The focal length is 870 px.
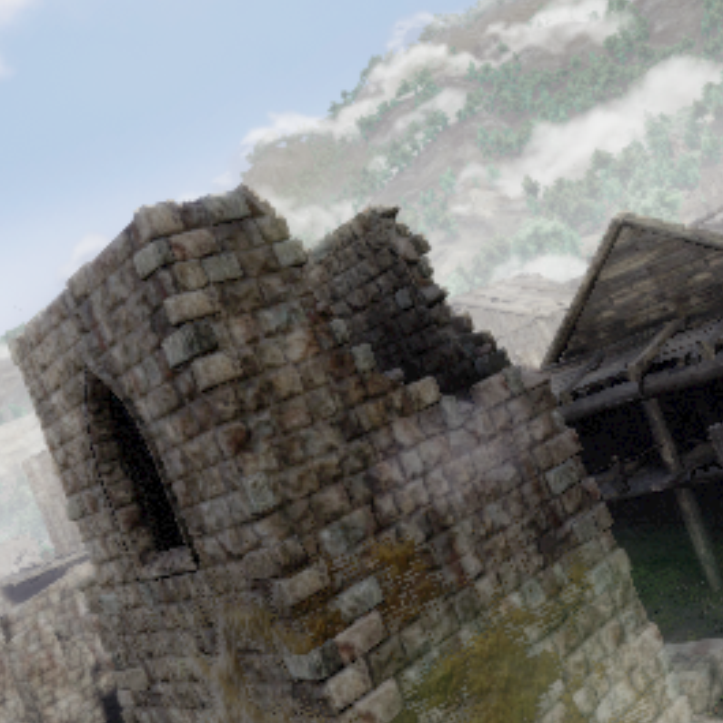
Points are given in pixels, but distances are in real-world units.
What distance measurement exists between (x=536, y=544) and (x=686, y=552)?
1162 cm

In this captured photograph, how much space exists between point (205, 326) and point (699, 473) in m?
13.5

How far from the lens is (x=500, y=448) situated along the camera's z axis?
1343 centimetres

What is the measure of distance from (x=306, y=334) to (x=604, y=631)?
21.7 feet

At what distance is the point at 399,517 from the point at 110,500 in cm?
481

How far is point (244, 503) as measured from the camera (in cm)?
1092

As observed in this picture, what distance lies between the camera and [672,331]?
21684mm

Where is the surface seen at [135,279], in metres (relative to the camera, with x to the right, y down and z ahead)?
(-2.98, -1.09, 11.49)

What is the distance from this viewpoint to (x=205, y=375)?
1078cm

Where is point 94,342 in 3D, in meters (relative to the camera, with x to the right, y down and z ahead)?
(-3.93, -0.30, 12.92)

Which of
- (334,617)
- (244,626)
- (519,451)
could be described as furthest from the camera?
(519,451)

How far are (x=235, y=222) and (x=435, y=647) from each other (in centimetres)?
624

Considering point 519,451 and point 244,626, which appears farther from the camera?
point 519,451

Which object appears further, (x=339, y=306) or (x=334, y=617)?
(x=339, y=306)

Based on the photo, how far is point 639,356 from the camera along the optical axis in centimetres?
2077

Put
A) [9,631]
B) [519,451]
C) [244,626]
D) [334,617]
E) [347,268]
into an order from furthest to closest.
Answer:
[9,631], [347,268], [519,451], [244,626], [334,617]

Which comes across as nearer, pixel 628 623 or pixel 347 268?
pixel 628 623

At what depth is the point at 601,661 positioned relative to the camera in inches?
529

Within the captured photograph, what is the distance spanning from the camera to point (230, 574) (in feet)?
38.3

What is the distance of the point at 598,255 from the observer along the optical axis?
2317 cm

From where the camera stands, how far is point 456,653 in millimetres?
11922

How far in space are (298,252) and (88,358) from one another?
3708mm

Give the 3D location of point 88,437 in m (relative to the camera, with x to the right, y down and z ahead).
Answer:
(-4.32, 1.19, 14.00)
